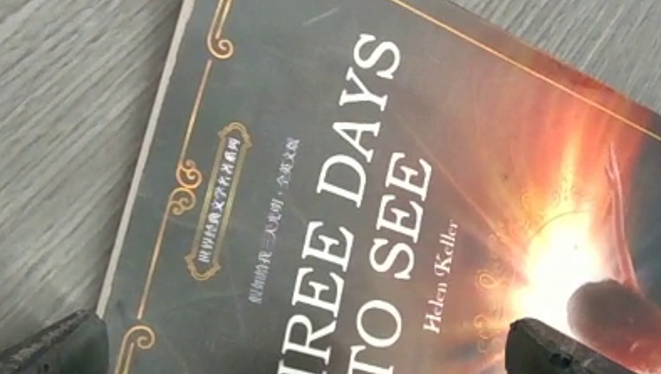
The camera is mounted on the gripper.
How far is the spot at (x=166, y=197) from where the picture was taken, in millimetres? 169 millimetres
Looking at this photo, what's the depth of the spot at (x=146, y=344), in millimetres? 160 millimetres
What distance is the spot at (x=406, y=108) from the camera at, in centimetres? 20.2 centimetres
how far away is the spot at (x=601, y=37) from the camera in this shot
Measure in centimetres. 27.2 centimetres
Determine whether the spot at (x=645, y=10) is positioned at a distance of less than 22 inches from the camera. Yes
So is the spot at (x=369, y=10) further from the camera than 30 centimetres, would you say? No
